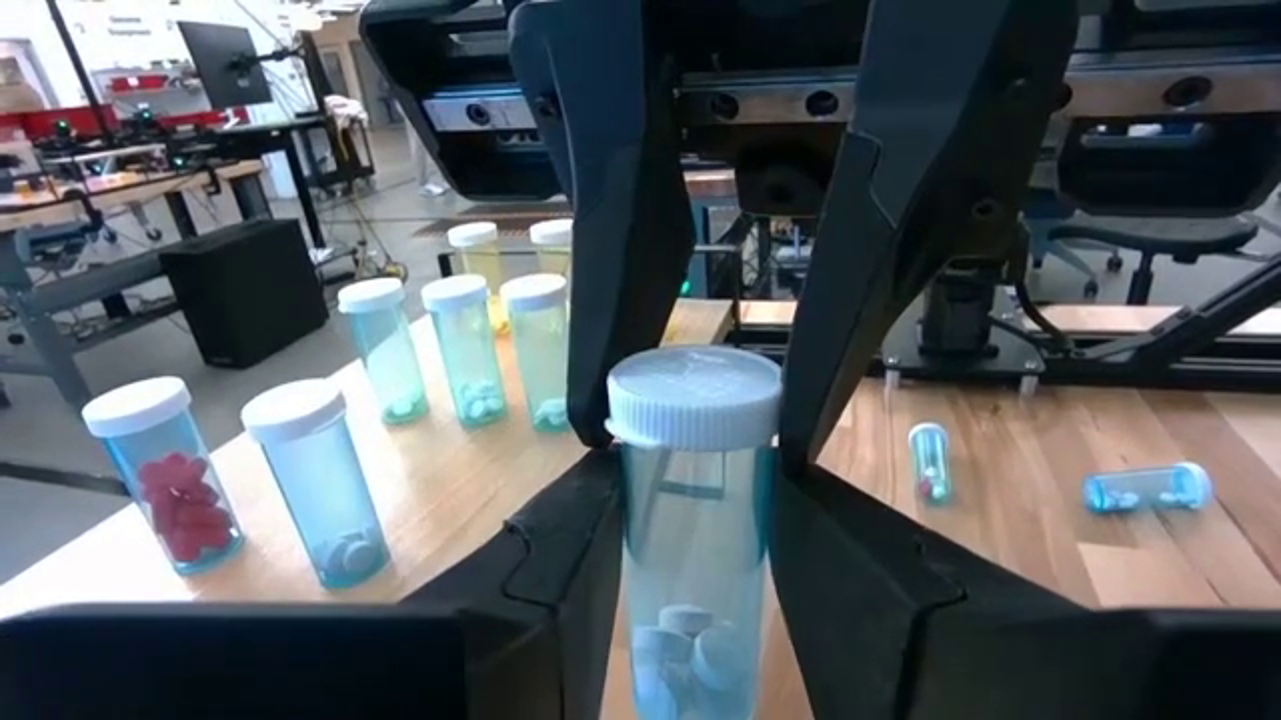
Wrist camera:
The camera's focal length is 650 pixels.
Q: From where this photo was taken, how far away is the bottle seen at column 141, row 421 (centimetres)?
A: Roughly 19 cm
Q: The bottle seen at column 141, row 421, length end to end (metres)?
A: Roughly 0.06 m
